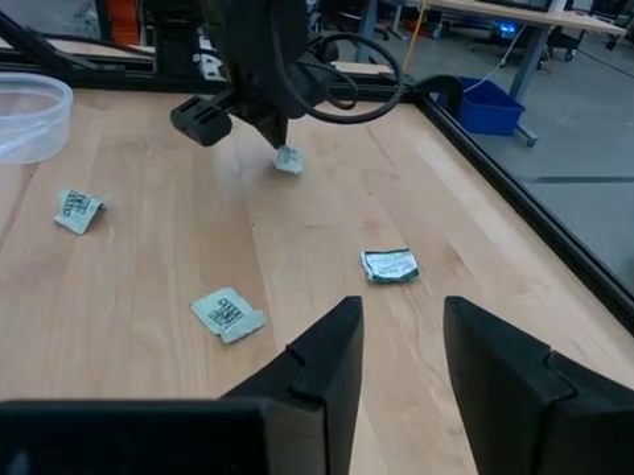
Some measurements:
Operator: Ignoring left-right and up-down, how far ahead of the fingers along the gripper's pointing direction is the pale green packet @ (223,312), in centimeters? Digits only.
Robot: 17.3
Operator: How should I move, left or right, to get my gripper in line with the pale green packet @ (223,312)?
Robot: left
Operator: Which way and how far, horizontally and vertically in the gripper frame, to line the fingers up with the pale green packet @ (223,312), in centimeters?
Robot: left 10.9 and down 10.0
